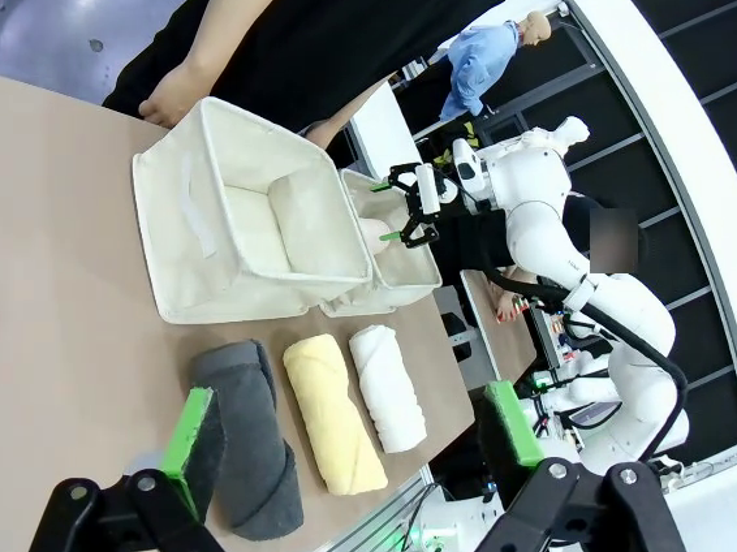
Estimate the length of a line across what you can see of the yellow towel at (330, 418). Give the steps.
Physical size ≈ 7.0 cm
Edges: (306, 427), (356, 409)
Apparent size = √((356 − 306)² + (427 − 409)²) = 53 px
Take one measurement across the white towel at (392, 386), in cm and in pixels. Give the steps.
Physical size ≈ 8.4 cm
Edges: (363, 397), (411, 380)
Apparent size = √((411 − 363)² + (397 − 380)²) = 51 px
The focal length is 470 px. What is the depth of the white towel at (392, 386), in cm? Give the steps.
Distance from the camera = focal length × physical size / apparent size = 470 × 8.4 / 51 = 77.4 cm
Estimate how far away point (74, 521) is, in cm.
7.7
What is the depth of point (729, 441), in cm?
315.2
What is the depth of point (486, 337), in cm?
205.0
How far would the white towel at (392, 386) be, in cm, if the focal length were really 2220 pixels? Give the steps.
Distance from the camera = focal length × physical size / apparent size = 2220 × 8.4 / 51 = 365.6 cm
